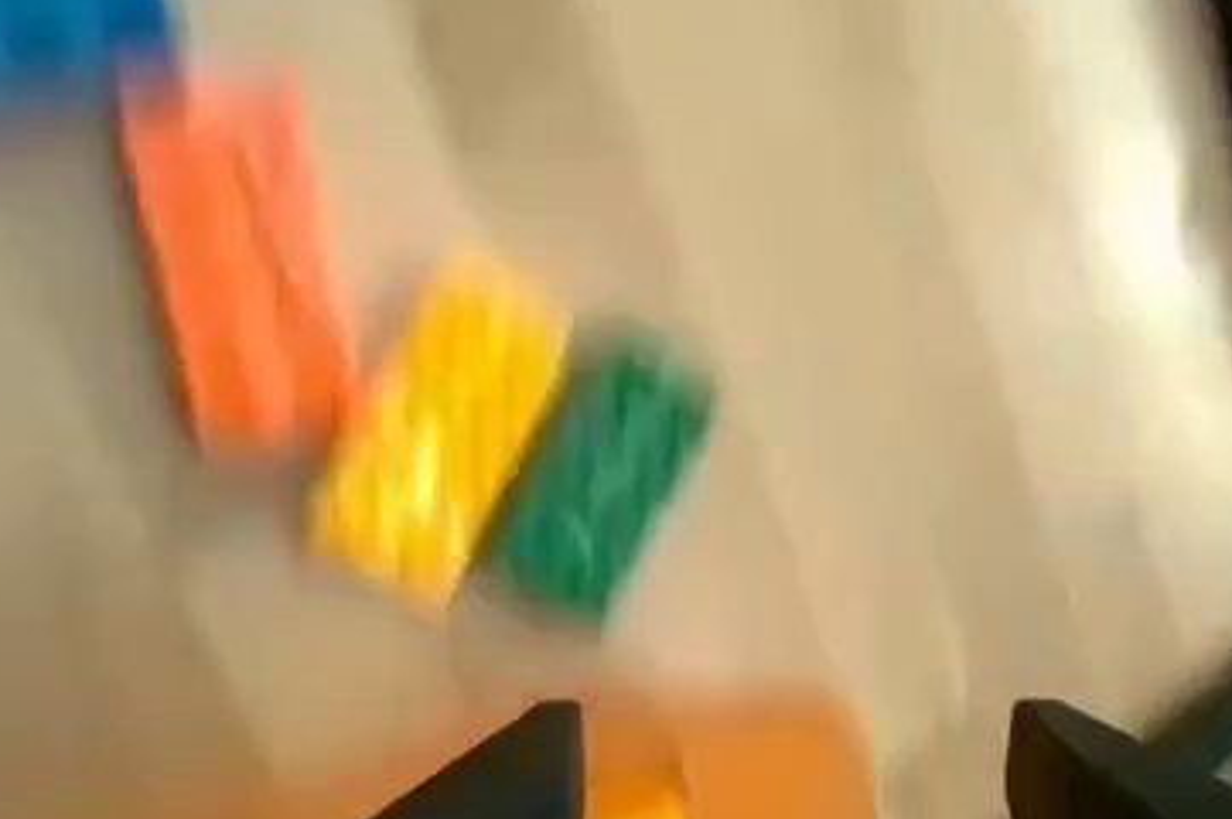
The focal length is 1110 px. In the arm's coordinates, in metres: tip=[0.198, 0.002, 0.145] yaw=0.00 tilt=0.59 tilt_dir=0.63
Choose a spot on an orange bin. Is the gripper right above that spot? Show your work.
Orange bin: at (762, 776)
Spot straight below the gripper: (420, 639)
Error right in the picture ~ 0.073 m
Error up in the picture ~ -0.033 m
Picture right, in the arm's axes = (cos(yaw), sin(yaw)) = (cos(0.00), sin(0.00)) = (1.000, 0.000)
Picture up, in the arm's axes = (-sin(yaw), cos(yaw)) = (0.000, 1.000)
Move = error right * picture right + error up * picture up = 0.073 * (1.000, 0.000) + (-0.033) * (0.000, 1.000) = (0.073, -0.033) m
New position = tip + move = (0.198, 0.002) + (0.073, -0.033) = (0.271, -0.031) m
Distance to move = sqrt(0.073**2 + (-0.033)**2) = 0.080 m
Lined up (within 0.02 m)? 0.080 >= 0.02, so no
